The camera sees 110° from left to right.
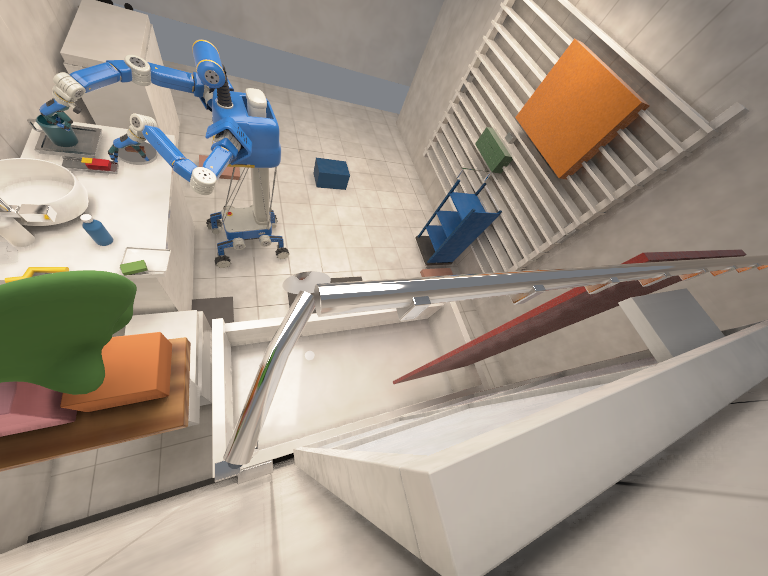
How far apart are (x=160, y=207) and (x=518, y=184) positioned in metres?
2.658

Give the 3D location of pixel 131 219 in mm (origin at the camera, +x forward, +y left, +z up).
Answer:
(1416, 1319, 358)

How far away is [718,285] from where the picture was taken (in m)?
1.480

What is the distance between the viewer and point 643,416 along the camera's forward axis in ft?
0.895

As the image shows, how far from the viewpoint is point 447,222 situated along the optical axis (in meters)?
2.856

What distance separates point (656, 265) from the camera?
19.20 inches

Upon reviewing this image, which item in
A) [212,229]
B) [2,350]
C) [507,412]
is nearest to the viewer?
[2,350]

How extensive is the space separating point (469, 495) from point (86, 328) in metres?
0.340

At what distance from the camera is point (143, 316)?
160.3 centimetres

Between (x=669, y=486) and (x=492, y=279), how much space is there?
22.8 centimetres

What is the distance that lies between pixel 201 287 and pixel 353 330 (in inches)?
50.58

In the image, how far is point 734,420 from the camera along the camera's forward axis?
0.324 m

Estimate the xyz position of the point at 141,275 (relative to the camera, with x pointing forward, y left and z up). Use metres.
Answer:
(1.315, 1.177, 0.061)

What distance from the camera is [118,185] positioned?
147.8 centimetres

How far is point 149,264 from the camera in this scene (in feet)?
4.398

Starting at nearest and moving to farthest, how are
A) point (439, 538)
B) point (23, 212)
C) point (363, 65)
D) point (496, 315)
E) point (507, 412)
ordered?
point (439, 538)
point (507, 412)
point (23, 212)
point (496, 315)
point (363, 65)

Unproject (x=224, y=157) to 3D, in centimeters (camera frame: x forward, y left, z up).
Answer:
(136.3, 80.2, 65.6)

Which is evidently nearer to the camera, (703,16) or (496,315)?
(703,16)

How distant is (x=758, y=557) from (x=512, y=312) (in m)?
2.773

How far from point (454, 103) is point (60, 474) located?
4.353 metres

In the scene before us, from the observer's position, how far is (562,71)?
6.338ft

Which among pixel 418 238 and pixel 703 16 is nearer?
pixel 703 16

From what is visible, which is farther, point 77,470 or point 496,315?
point 496,315
